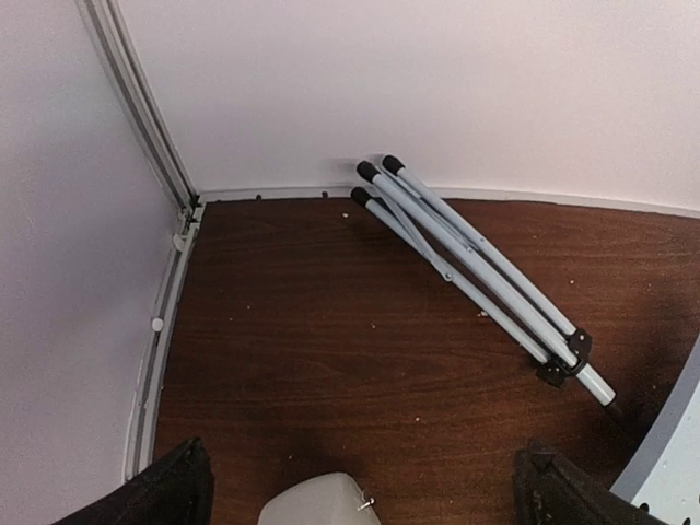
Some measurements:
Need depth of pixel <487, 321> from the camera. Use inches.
15.6
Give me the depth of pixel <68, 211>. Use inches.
11.1
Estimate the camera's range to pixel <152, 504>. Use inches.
2.4
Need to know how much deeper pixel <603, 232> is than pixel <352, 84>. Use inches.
3.2
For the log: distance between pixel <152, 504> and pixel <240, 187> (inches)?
19.8
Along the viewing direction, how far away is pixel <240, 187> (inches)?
20.2
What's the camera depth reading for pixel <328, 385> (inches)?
14.3
